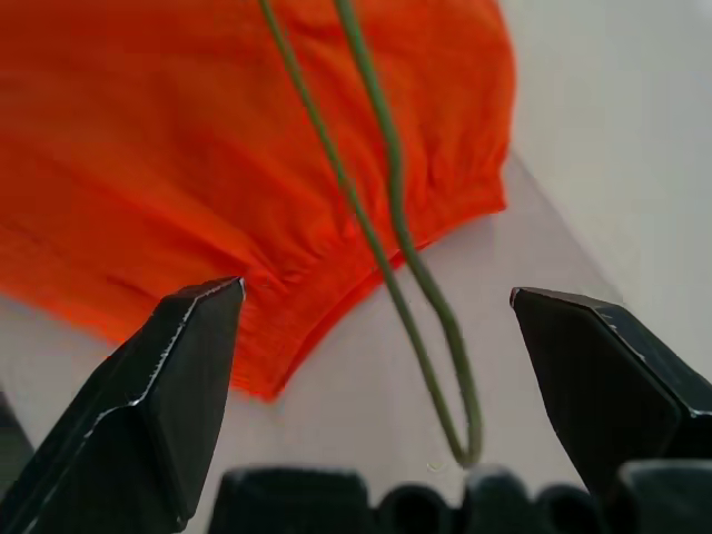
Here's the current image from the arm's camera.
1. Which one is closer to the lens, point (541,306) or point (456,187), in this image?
Point (541,306)
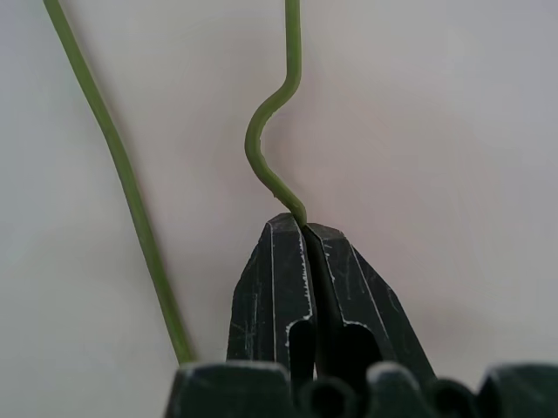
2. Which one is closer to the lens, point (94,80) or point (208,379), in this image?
Point (208,379)
